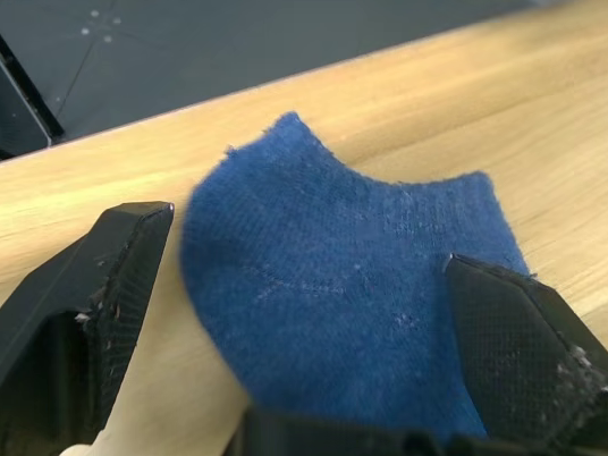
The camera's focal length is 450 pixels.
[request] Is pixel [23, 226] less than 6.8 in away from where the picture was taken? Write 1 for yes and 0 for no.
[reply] 1
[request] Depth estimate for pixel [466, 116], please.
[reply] 142 mm.
